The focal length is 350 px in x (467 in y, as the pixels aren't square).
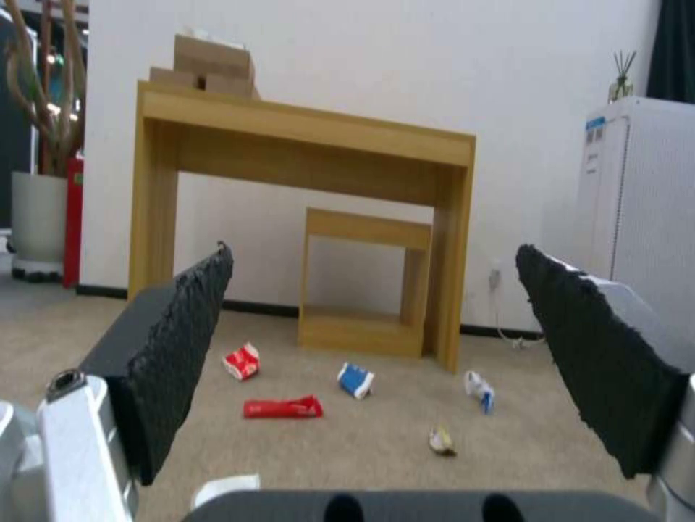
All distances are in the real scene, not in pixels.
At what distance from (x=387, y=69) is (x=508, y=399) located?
1494 mm

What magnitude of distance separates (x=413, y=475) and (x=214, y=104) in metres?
1.23

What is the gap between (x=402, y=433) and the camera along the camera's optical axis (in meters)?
1.03

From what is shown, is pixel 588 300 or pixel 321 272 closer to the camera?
pixel 588 300

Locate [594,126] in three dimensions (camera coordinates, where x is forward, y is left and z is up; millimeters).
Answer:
(1810, -1285, 522)

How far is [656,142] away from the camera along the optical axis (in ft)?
5.35

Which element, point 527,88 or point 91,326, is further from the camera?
point 527,88

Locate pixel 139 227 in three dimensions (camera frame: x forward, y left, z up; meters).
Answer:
(1.368, 0.822, 0.096)

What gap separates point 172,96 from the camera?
137.2 cm

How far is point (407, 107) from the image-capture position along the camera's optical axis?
2089 millimetres

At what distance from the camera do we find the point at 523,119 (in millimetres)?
2175

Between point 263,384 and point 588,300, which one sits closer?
point 588,300

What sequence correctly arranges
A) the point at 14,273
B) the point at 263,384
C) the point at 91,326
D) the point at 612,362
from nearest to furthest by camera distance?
the point at 612,362 → the point at 263,384 → the point at 91,326 → the point at 14,273

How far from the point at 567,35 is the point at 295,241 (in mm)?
1951

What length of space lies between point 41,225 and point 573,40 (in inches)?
131.73

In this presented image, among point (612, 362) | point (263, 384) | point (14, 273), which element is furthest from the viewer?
point (14, 273)

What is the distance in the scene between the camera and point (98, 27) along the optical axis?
6.191 ft

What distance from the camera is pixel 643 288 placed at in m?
1.67

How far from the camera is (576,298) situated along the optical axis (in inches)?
3.80

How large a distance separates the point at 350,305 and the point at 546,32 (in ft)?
5.79

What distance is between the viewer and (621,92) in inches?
68.69

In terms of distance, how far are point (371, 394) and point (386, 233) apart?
1.952 ft

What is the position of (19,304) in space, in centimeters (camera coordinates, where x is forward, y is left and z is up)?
(167.5, 158.9, -16.1)
